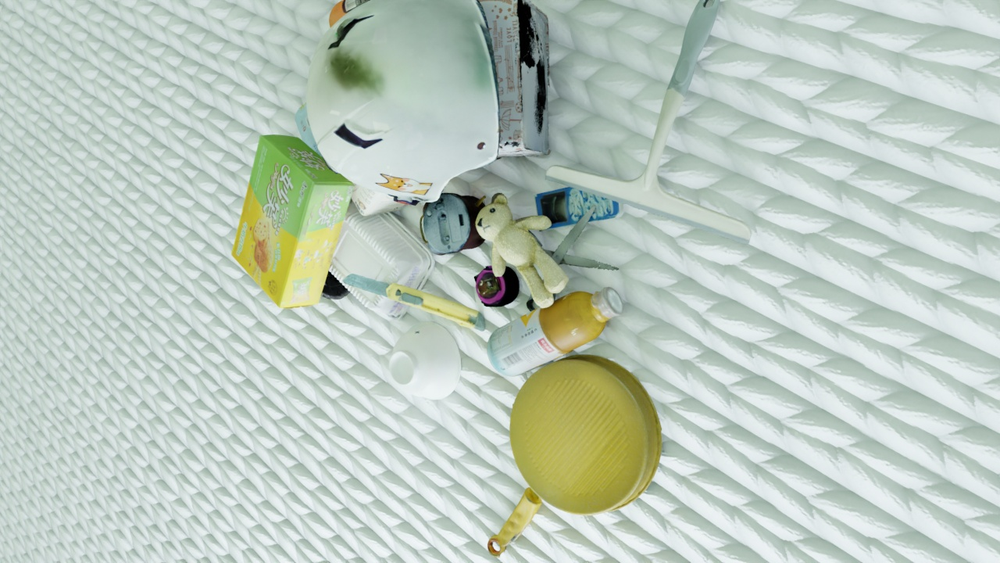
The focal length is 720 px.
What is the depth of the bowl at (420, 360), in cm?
104.2
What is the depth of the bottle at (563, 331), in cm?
89.5
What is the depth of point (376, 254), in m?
1.03
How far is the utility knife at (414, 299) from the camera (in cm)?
101.3
